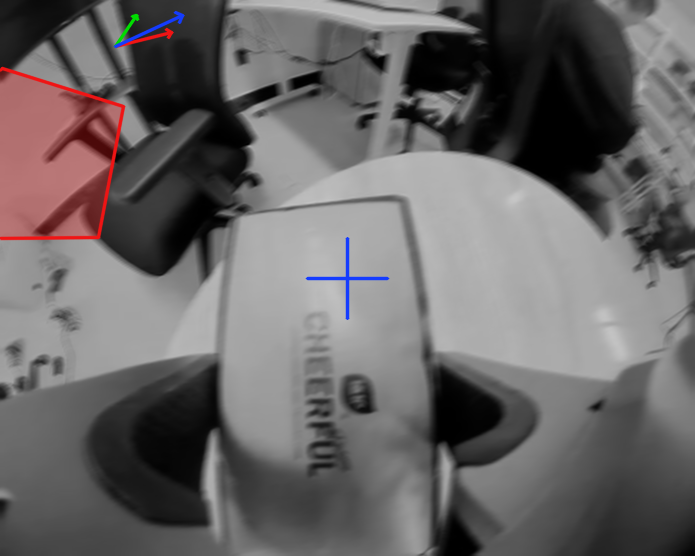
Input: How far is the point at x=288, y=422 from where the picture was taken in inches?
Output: 3.8 in.
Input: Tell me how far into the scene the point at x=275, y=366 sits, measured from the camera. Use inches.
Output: 4.1 in.
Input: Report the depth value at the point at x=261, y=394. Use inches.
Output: 4.0 in.
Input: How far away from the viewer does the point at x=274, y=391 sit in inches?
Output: 4.0 in.
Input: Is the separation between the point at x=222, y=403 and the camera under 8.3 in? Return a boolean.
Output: True
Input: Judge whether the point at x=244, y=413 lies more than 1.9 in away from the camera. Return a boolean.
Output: True
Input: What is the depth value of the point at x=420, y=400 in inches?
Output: 3.9 in.
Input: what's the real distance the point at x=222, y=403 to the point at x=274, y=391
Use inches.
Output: 1.2 in.
